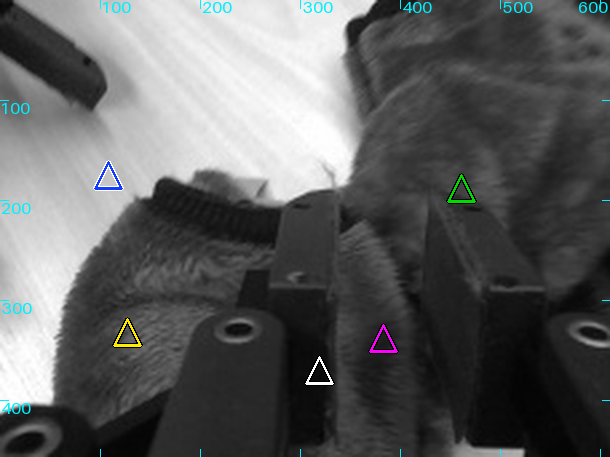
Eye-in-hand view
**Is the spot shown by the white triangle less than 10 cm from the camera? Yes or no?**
yes

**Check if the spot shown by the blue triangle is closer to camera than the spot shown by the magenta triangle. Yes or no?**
no

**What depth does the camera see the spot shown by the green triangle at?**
The spot shown by the green triangle sits about 14.1 cm away.

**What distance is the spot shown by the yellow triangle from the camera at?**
Roughly 12.2 cm.

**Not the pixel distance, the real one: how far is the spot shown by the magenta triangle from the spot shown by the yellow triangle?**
They're about 5.3 cm apart.

